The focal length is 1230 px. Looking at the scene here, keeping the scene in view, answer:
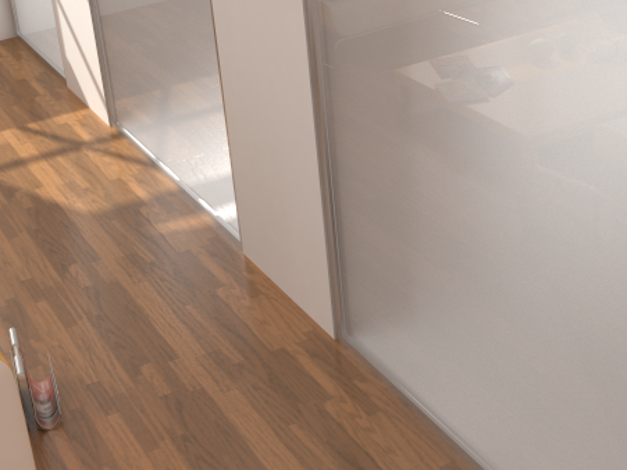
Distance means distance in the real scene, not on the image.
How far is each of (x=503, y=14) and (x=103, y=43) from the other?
10.6 feet

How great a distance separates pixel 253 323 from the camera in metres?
4.11

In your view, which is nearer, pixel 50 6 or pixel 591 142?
pixel 591 142

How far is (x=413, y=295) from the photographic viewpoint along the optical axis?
3422 mm

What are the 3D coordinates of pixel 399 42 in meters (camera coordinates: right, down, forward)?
(0.21, -0.48, 3.08)

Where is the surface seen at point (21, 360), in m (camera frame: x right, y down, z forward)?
(-0.86, 0.38, 3.60)

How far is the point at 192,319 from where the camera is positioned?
13.6 ft

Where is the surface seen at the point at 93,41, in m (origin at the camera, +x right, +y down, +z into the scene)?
(-1.01, -0.90, 5.62)

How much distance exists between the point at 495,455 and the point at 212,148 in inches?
70.8

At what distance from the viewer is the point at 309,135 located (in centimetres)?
369

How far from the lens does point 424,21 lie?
2.94 m

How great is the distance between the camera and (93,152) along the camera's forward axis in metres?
5.53

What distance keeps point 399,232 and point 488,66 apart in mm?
744

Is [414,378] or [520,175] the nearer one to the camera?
[520,175]

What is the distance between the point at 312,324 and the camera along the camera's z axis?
13.4 ft

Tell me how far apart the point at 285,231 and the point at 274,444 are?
834 mm

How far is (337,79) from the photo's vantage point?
3.46m

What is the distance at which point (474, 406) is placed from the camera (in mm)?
3291

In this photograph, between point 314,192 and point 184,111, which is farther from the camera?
point 184,111

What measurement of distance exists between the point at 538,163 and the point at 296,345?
1.47 m

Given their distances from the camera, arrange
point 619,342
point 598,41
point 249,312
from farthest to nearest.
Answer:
point 249,312, point 619,342, point 598,41

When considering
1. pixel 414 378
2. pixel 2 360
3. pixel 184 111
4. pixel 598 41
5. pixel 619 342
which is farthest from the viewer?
pixel 184 111

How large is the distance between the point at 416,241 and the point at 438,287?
13cm
